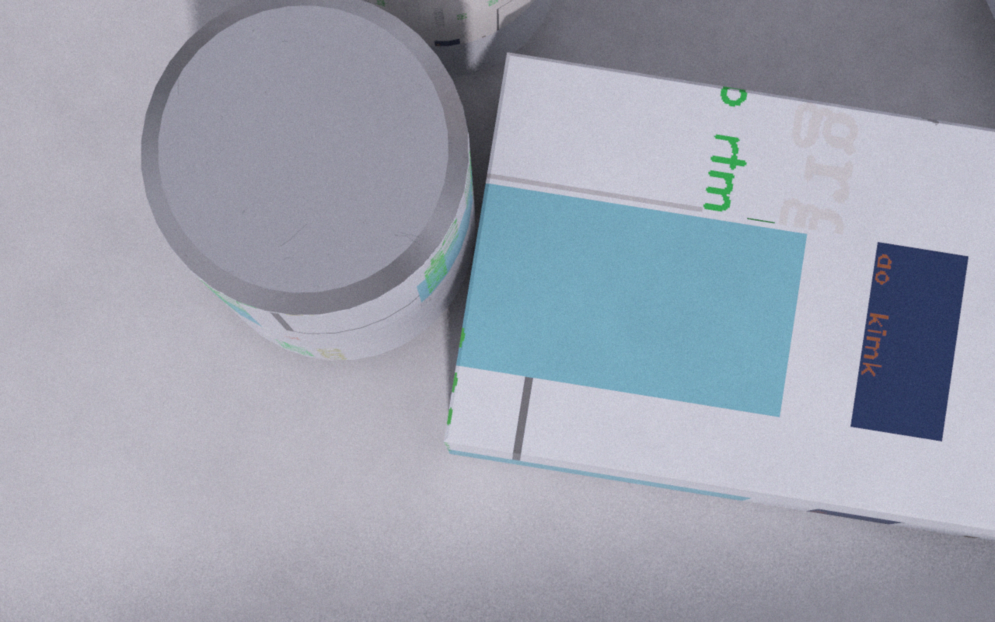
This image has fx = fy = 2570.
pixel <158, 237> vs the can seen at <314, 173> closest	can seen at <314, 173>
pixel <474, 183> depth (millimetres)	635
the can seen at <314, 173>–pixel <158, 237> distance (millimetres)	131
